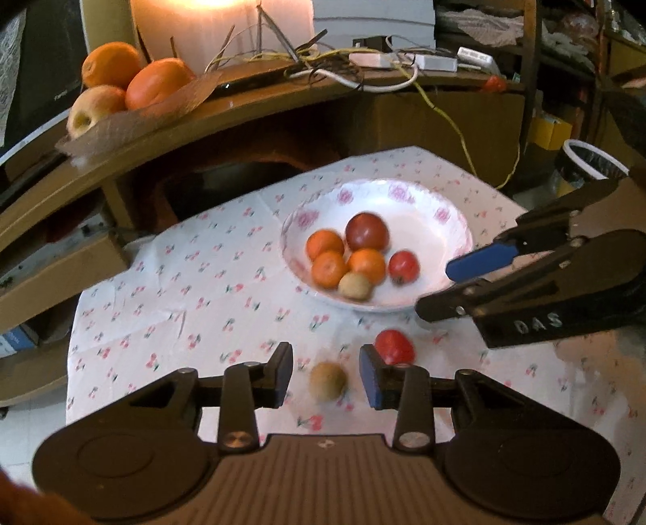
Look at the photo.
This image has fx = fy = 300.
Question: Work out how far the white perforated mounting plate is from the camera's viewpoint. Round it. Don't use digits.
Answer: can't see any white perforated mounting plate

Question: Camera-to-white floral plate range? Round it. Don't use digits.
Answer: twenty-nine centimetres

Question: What's the distance to the red tomato near x=395, y=347 from the camera position? Round it. Don't use digits.
Answer: twenty centimetres

Question: Find a brown kiwi and give the pixel.
Answer: x=354, y=286

